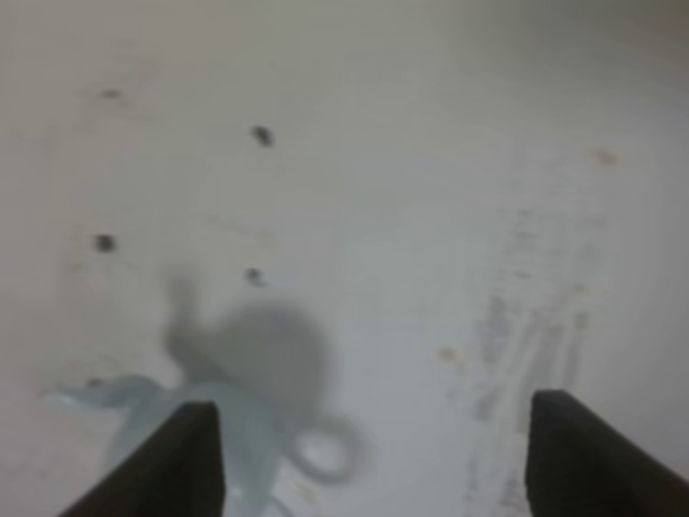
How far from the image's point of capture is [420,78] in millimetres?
303

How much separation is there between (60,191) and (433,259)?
0.18 metres

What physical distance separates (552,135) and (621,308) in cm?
8.6

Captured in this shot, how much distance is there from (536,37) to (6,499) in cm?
34.8

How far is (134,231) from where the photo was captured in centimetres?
32.4

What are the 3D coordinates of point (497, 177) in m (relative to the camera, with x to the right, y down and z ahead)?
(0.070, -0.039, 0.305)

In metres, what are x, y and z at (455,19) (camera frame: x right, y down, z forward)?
(0.049, -0.109, 0.299)

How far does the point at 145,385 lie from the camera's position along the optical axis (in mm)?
331

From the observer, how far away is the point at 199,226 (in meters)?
0.32

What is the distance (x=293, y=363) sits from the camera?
0.32m

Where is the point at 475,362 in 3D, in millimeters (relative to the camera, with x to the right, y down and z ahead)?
(61, 49, 315)

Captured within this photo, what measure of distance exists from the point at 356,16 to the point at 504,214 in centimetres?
11.4

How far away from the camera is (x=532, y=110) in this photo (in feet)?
0.99

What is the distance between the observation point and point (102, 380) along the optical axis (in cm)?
33.3

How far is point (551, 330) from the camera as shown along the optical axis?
12.21 inches

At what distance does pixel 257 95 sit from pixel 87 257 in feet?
0.38

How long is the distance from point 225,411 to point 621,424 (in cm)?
19.0

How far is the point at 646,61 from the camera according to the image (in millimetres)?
295
